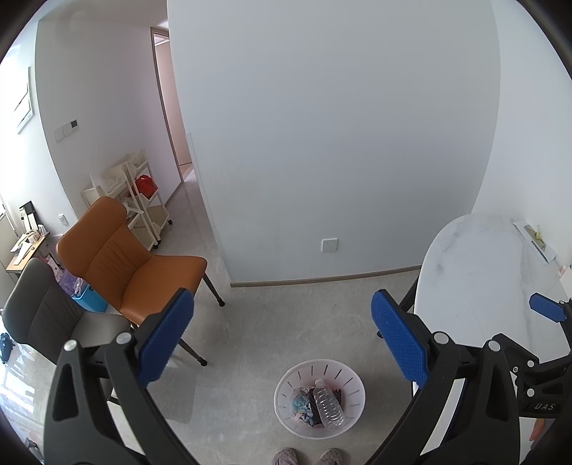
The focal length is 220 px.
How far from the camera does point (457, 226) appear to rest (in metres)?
0.620

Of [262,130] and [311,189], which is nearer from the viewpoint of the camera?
[262,130]

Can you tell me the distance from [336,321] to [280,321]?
33.5 cm

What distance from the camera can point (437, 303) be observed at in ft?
1.380

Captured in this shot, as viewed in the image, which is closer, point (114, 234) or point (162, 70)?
point (114, 234)

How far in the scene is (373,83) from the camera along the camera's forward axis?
0.680 m

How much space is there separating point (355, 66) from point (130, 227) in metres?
1.749

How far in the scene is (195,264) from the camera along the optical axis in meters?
1.018

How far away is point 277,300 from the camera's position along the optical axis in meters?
1.350

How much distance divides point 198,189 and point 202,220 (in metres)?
0.749

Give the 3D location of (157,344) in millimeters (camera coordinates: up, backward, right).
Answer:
(-45, -70, -50)

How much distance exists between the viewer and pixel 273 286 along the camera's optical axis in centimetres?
143.7

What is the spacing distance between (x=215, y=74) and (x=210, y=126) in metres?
0.225

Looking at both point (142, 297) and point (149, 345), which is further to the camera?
point (142, 297)

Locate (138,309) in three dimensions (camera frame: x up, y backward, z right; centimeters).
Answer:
(-35.0, -81.2, -65.7)

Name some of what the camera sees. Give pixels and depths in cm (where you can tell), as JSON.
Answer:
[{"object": "white slotted trash basket", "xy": [352, 385], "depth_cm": 52.4}, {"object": "white marble oval table", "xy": [476, 279]}, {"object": "orange chair", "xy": [125, 261], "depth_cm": 93.8}, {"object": "grey chair", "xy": [39, 308]}, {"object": "clear plastic bottle", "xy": [329, 404]}]

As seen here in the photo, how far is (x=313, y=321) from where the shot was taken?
1.217 metres

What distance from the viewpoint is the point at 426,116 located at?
2.439 ft
